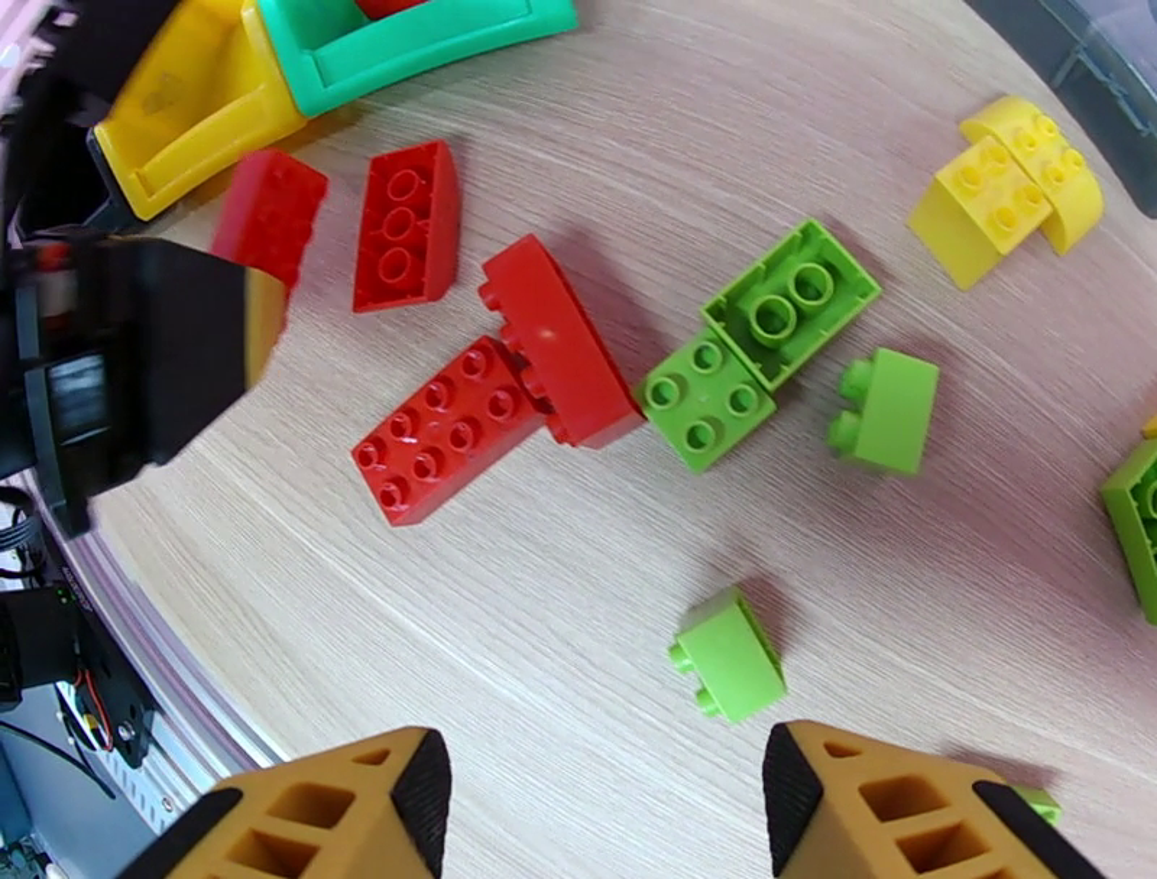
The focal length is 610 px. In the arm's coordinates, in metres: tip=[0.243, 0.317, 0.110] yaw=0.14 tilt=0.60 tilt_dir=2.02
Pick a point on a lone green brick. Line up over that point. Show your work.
Lone green brick: at (729, 654)
Going straight down, the gripper lands at: (662, 650)
Offset right in the image ≈ 0.019 m
Offset up in the image ≈ 0.000 m
Image right, in the arm's axes = (cos(yaw), sin(yaw)) = (cos(0.14), sin(0.14)) = (0.990, 0.140)
Image up, in the arm's axes = (-sin(yaw), cos(yaw)) = (-0.140, 0.990)
Move = offset right · image right + offset up · image up = 0.019 · (0.990, 0.140) + 0.000 · (-0.140, 0.990) = (0.019, 0.003) m
New position = tip + move = (0.243, 0.317) + (0.019, 0.003) = (0.262, 0.320) m
Distance to move = √(0.019² + 0.003²) = 0.019 m
Lined up before the move (within 0.02 m)? 0.019 < 0.02, so yes
